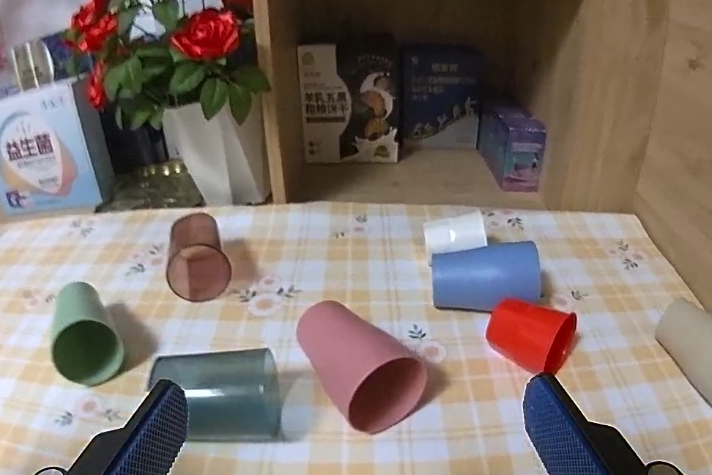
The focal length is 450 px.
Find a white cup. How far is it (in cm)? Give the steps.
Pixel: (455, 230)
Edge pixels: (424, 241), (486, 227)
Apparent size = √((486 − 424)² + (241 − 227)²) = 64 px
Real size ≈ 6.9 cm
Distance from the camera = focal length × real size / apparent size = 450 × 6.9 / 64 = 48.5 cm
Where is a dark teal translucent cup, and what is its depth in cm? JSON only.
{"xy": [220, 393], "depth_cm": 30.0}
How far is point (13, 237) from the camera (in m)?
0.608
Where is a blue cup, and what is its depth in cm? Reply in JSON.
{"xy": [486, 276], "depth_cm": 41.4}
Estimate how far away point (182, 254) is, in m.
0.438
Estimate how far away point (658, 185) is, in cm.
53.5
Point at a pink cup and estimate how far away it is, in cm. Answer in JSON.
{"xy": [363, 373], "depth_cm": 30.2}
